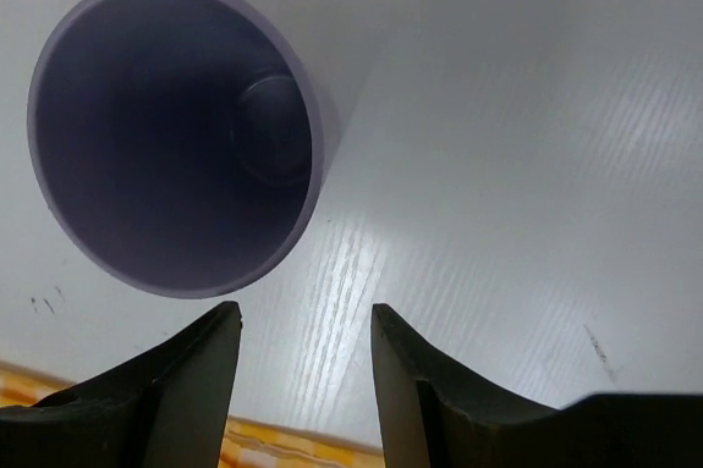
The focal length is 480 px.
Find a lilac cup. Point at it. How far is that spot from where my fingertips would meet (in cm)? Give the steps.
Where the fingertips would meet: pixel (303, 316), depth ≈ 14.9 cm
Lilac cup: pixel (171, 136), depth ≈ 20.4 cm
Forward = object depth - fingertip depth = 20.4 - 14.9 = 5.5 cm
Right of the fingertips ≈ -5.8 cm
Down from the fingertips ≈ -6.9 cm
Total distance = sqrt(forward^2 + right^2 + down^2) = sqrt(5.5^2 + (-5.8)^2 + (-6.9)^2) = 10.6 cm
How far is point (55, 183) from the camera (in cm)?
14.3
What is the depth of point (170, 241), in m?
0.170
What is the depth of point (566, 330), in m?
0.256
